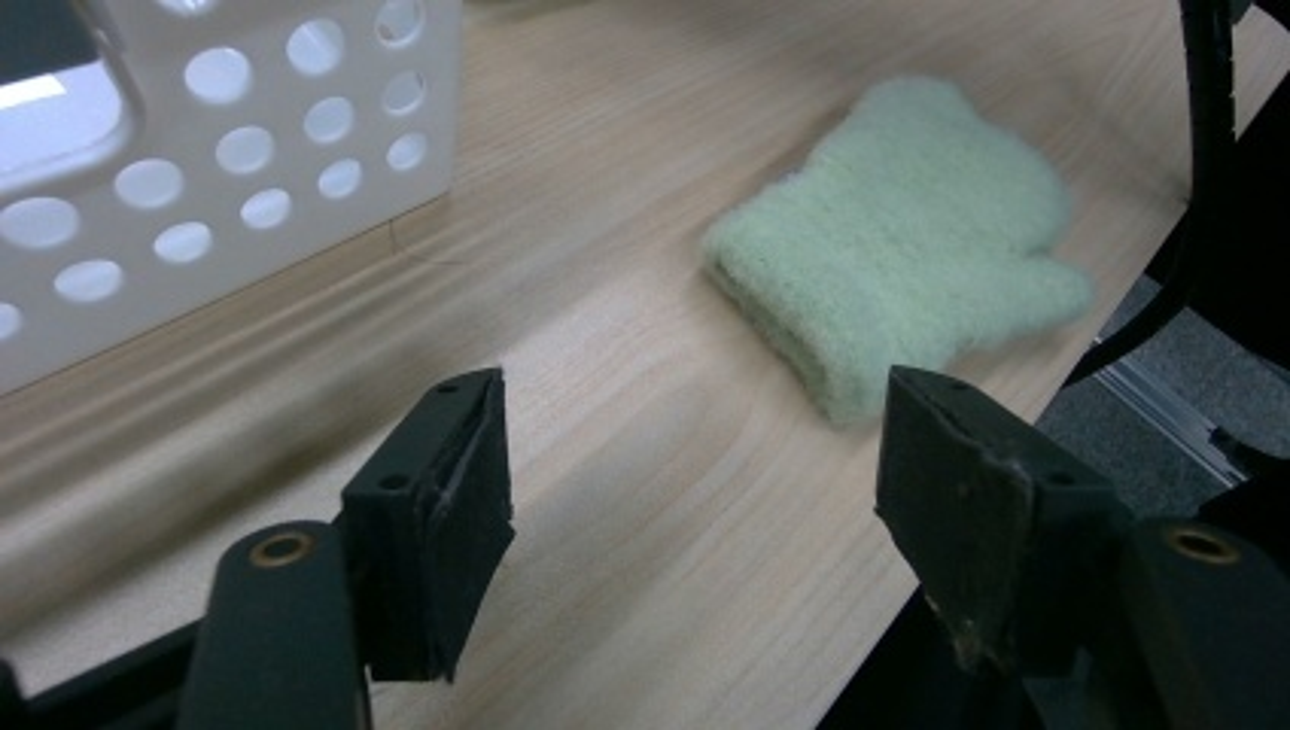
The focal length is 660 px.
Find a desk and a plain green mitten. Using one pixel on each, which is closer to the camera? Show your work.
Desk: at (637, 412), depth ≈ 14.6 cm
Plain green mitten: at (899, 275), depth ≈ 17.3 cm
Comparison: 14.6 < 17.3
Closer to the camera: desk
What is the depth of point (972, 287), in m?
0.176
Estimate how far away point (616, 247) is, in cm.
16.7
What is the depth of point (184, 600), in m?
0.109
